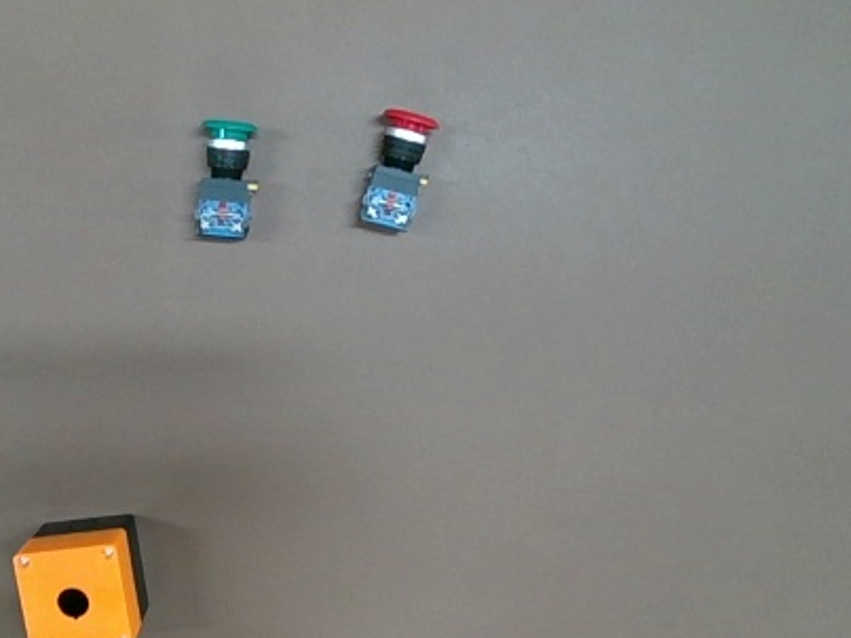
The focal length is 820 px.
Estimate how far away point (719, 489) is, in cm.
62.0
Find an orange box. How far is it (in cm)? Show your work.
Location: (81, 573)
Opposite edges: (20, 595), (141, 579)
Size in pixels = √((141 - 20)² + (595 - 579)²) = 122 px
Real size ≈ 8.4 cm
Distance from the camera = focal length · real size / size in pixels = 820 · 8.4 / 122 = 56.5 cm
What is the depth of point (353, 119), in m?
0.571
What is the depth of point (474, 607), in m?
0.637
